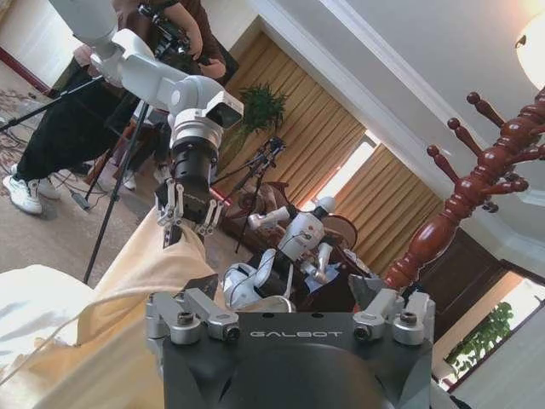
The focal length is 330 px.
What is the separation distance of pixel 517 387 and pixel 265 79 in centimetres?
481.4

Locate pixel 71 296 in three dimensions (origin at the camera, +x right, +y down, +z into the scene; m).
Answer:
(-0.369, 0.168, 0.619)

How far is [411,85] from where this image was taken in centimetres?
334.3

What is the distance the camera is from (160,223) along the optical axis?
41.3cm

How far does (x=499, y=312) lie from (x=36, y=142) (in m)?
5.23

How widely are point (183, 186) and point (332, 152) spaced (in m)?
4.87

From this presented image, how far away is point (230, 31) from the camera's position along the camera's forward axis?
4.06 meters

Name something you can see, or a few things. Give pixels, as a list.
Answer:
- shirt [129, 290]
- tripod [115, 196]

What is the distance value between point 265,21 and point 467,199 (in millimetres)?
4041

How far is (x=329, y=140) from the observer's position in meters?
5.09

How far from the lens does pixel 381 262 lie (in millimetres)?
5344

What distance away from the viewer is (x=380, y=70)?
3495mm

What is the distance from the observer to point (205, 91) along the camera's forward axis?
0.52 meters

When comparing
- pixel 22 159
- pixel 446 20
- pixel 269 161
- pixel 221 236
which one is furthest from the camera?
pixel 221 236

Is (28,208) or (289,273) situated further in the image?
(289,273)

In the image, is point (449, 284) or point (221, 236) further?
point (449, 284)

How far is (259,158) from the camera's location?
338.6 cm

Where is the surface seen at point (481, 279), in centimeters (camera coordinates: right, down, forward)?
(294.0, 101.7, 457.5)
